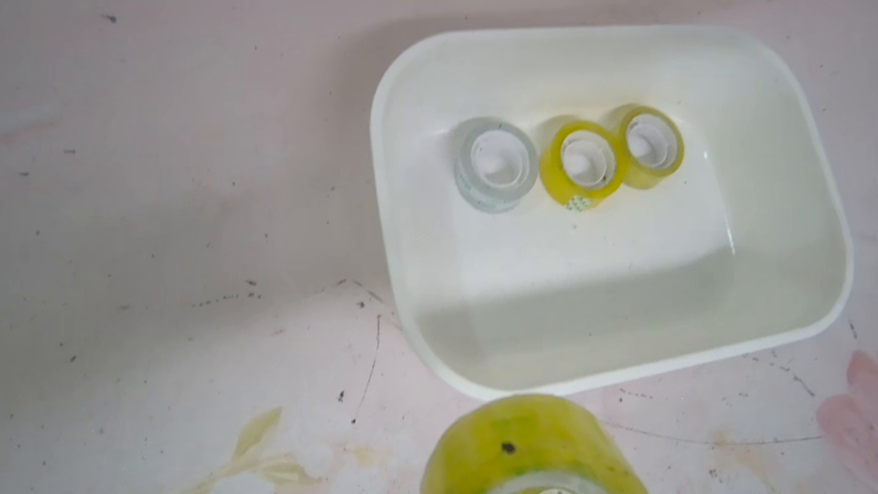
From the image, the width of the yellow roll at (584, 140) is estimated at 4.6 centimetres.
